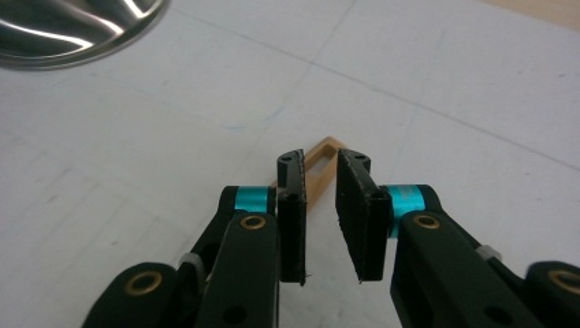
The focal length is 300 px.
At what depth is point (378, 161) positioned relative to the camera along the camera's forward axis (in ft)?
0.529

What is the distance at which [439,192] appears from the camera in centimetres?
15.3

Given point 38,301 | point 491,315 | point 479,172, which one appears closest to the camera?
point 491,315

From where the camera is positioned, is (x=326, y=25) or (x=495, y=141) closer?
(x=495, y=141)

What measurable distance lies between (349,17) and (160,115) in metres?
0.152

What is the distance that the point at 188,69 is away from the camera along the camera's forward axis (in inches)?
7.51

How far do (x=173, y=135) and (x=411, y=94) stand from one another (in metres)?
0.145

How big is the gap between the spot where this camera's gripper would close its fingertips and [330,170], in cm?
4.4

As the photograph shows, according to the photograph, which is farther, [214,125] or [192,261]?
[214,125]

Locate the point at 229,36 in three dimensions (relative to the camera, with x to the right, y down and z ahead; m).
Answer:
(-0.042, -0.089, 0.207)

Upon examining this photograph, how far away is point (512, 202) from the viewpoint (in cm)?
15.2

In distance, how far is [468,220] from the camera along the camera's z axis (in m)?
0.147

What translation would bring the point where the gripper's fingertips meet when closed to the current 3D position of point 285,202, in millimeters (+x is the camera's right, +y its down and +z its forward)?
(-10, 3, -38)

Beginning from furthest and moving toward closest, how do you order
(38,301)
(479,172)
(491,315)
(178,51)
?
1. (178,51)
2. (479,172)
3. (38,301)
4. (491,315)

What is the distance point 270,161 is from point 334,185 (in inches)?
1.42

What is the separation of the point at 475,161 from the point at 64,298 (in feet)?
0.688

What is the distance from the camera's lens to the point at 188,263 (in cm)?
6.2

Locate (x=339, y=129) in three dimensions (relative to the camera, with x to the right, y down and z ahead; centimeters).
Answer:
(2.9, -2.0, 17.1)

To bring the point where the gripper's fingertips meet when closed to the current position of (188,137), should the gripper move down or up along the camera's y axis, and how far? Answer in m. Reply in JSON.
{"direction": "up", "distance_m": 0.021}

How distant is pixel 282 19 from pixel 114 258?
18.5cm

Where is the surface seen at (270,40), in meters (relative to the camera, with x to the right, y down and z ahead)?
(-0.013, -0.085, 0.205)

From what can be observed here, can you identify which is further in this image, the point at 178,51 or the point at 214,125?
the point at 178,51

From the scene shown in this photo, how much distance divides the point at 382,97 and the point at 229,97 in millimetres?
94

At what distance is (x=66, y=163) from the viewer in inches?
6.15

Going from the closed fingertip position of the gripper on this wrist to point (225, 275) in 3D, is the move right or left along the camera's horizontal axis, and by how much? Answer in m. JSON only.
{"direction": "left", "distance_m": 0.020}

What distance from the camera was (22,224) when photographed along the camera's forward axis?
0.140 m

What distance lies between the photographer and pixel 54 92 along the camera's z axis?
17.9 cm
